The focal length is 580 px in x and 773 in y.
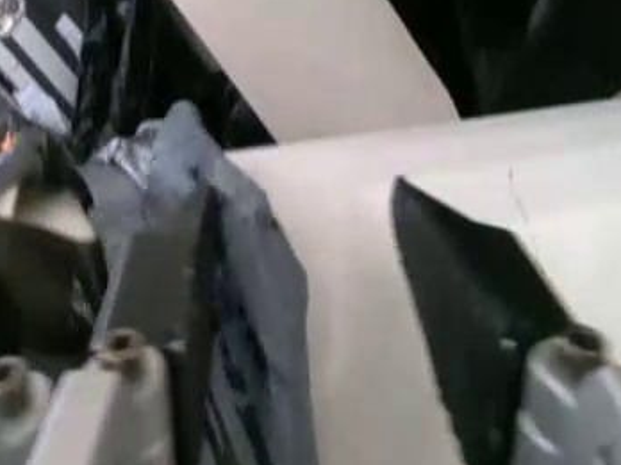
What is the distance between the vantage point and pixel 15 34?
48.92 inches

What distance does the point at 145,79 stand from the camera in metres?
1.202

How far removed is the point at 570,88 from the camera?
1.546 ft

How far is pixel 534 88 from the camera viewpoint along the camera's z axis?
464mm
